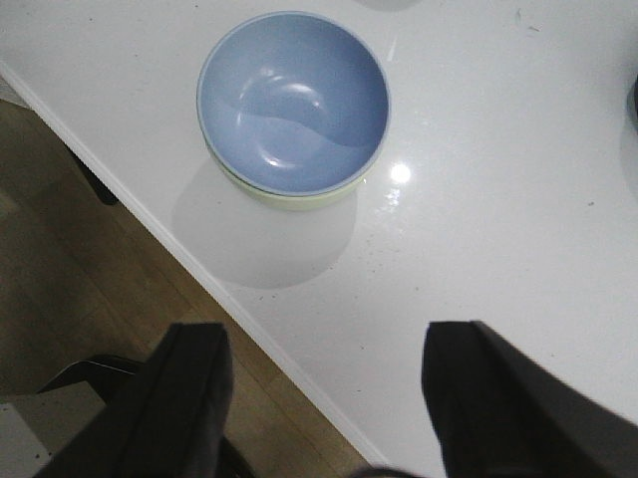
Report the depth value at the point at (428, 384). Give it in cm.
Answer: 11.0 cm
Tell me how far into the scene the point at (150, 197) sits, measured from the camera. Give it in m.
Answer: 0.386 m
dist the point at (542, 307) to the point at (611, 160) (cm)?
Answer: 15.5 cm
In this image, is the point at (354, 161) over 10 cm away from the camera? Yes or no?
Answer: yes
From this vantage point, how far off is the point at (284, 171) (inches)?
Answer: 14.9 in
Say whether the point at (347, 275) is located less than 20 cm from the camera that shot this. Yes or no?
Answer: no
